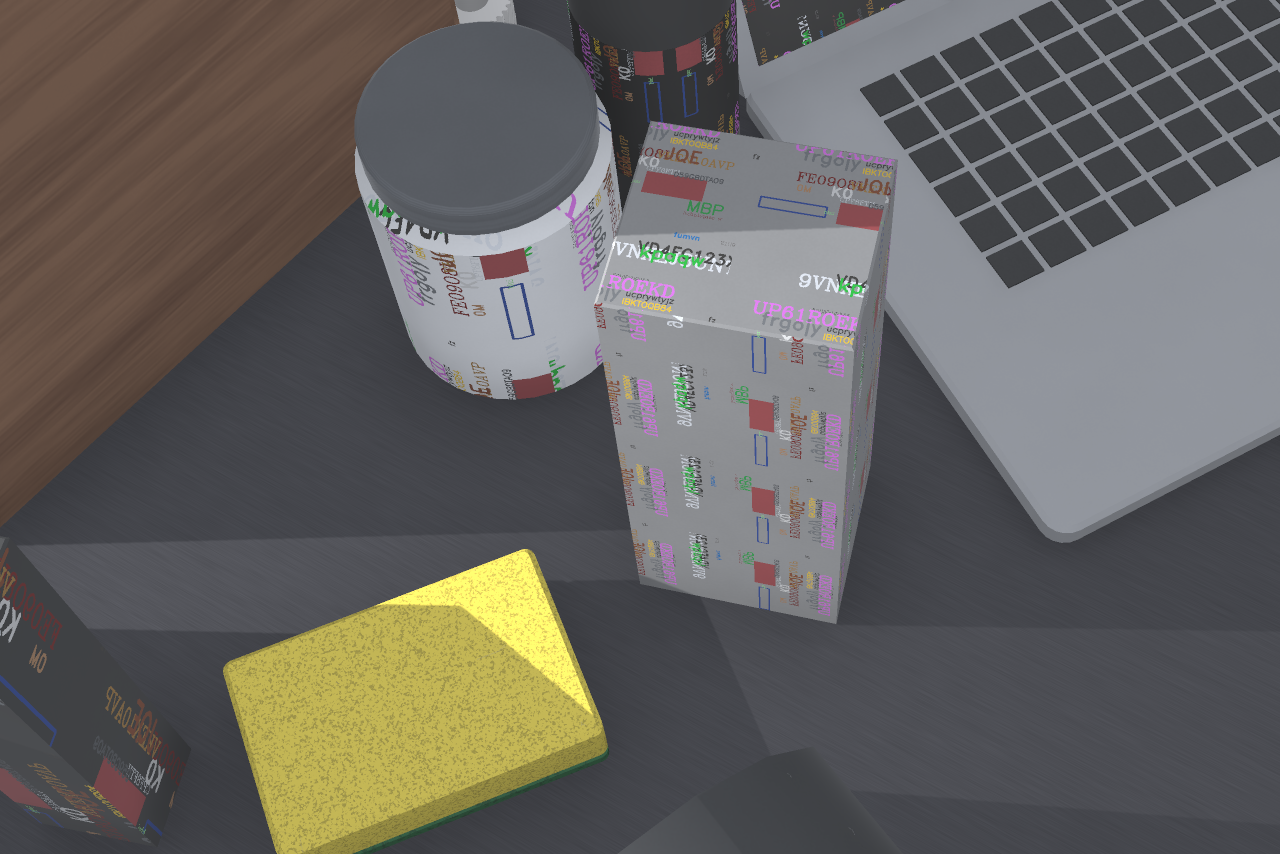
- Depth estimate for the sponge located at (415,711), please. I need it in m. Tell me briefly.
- Around 0.616 m.
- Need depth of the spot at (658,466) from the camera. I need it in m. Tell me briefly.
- Roughly 0.576 m from the viewpoint.
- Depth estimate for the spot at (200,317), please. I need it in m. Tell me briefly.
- I'd estimate 0.717 m.
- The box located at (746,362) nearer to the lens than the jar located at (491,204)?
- Yep
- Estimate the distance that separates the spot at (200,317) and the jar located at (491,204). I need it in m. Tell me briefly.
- The distance is about 0.174 m.
